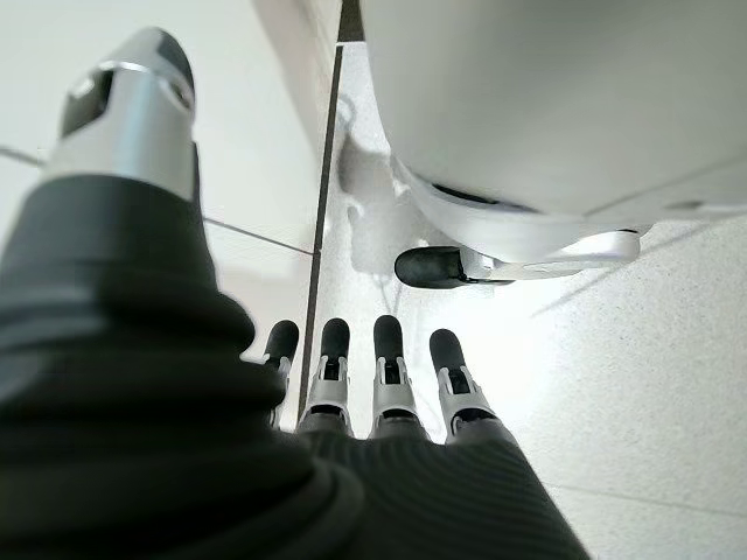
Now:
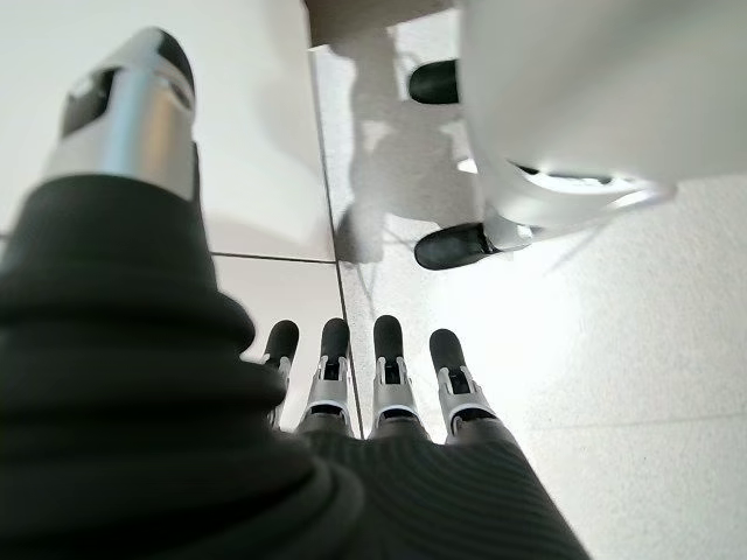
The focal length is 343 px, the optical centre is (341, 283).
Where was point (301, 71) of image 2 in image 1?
[320, 59]
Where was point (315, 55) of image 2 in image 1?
[342, 51]
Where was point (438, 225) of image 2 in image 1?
[419, 244]
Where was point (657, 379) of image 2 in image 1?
[604, 449]
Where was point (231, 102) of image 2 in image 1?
[224, 63]
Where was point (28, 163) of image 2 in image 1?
out of view
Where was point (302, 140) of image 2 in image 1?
[303, 125]
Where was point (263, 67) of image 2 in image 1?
[273, 41]
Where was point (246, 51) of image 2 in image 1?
[257, 21]
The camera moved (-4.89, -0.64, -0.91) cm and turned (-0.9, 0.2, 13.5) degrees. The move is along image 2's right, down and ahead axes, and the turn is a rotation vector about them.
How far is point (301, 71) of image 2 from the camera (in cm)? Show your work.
Match in image 1: (320, 59)
Lens distortion: small
Without the rotation = (320, 59) rotated by (0.9, -0.2, -13.5) degrees = (266, 63)
Disparity in x = 266 − 301 = -35 px
Pixels from centre = 266 − 341 = -75 px
Depth = (focal length × move right − pixels from centre × move ahead) / disparity = (343 × (-4.89) − (-75) × (-0.91)) / (-35) = (-1677.27 − 68.25) / (-35) = -1745.52 / (-35) = 49.9 cm
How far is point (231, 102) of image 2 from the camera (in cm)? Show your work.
Match in image 1: (224, 63)
Lens distortion: small
Without the rotation = (224, 63) rotated by (0.9, -0.2, -13.5) degrees = (172, 89)
Disparity in x = 172 − 231 = -59 px
Pixels from centre = 172 − 341 = -169 px
Depth = (focal length × move right − pixels from centre × move ahead) / disparity = (343 × (-4.89) − (-169) × (-0.91)) / (-59) = (-1677.27 − 153.79) / (-59) = -1831.06 / (-59) = 31.0 cm
